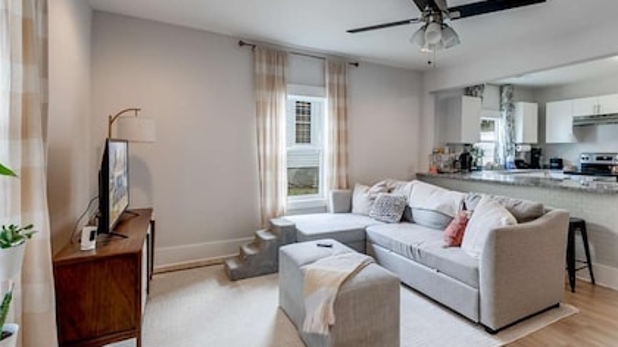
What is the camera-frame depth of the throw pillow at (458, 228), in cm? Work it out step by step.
Opposite edges: (462, 210), (450, 247)
Real span across the line of sight ≈ 35.8 cm
Span in pixels = √((462 - 450)² + (247 - 210)²) = 39 px
Focal length ≈ 330 px
Depth = focal length × real span / span in pixels = 330 × 35.8 / 39 = 302.9 cm
